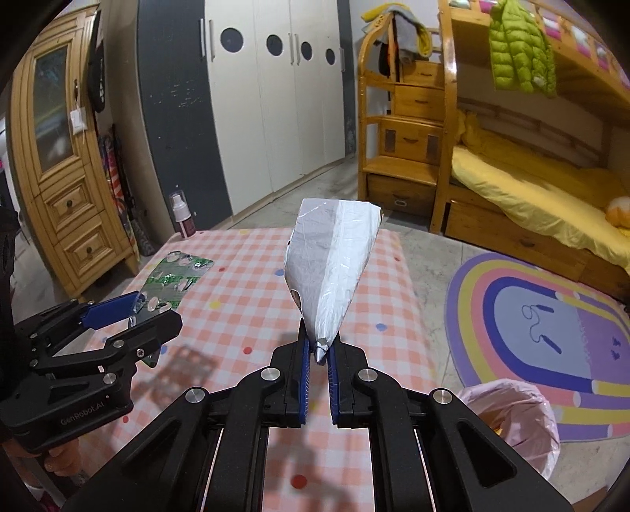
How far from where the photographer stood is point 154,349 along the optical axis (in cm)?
10.6

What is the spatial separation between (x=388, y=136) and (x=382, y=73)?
1012mm

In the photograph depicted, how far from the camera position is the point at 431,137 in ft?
3.846

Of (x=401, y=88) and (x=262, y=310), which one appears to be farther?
(x=401, y=88)

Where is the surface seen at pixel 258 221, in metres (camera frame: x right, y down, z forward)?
(-0.352, -0.274, 1.392)

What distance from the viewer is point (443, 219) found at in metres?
1.133

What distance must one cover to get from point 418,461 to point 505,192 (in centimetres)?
121.3

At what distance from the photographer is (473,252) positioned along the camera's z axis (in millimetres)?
1023

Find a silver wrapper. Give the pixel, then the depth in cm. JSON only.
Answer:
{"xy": [331, 268], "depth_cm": 11.0}

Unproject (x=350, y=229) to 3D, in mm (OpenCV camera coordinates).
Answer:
(16, -19, 119)

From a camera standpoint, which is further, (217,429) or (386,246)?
(386,246)

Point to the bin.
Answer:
(516, 418)

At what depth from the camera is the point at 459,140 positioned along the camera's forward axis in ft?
4.674

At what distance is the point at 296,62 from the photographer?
49.23 inches

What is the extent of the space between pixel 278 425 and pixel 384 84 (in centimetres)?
168.6

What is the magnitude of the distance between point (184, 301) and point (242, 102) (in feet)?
4.154

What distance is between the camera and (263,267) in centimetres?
34.1

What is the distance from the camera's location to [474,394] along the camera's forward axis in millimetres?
289

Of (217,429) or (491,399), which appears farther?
(491,399)
